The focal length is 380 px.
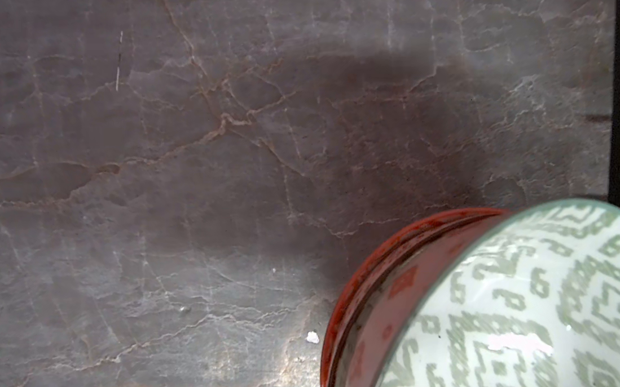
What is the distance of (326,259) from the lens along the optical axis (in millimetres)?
189

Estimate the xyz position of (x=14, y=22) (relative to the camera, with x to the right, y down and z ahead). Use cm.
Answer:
(-13.1, -7.1, 19.5)

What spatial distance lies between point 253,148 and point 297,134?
2.2cm

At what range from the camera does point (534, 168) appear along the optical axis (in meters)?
0.185

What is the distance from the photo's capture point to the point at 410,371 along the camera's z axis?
0.131 m

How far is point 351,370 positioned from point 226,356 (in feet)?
0.387

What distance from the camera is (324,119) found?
189mm

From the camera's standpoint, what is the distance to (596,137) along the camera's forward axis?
0.184m

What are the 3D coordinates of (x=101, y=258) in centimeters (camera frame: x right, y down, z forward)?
(-9.8, 3.0, 19.3)

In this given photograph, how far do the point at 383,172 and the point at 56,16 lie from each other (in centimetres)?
16.4

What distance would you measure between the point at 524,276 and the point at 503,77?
0.102m

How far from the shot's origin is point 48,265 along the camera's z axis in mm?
194

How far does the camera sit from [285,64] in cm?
19.0

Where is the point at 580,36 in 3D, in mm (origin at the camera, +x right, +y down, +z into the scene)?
(137, -74, 184)

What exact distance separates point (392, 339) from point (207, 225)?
131mm

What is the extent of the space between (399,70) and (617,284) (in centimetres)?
12.6

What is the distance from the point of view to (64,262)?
0.636 feet

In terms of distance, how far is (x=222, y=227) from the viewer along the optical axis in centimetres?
19.1
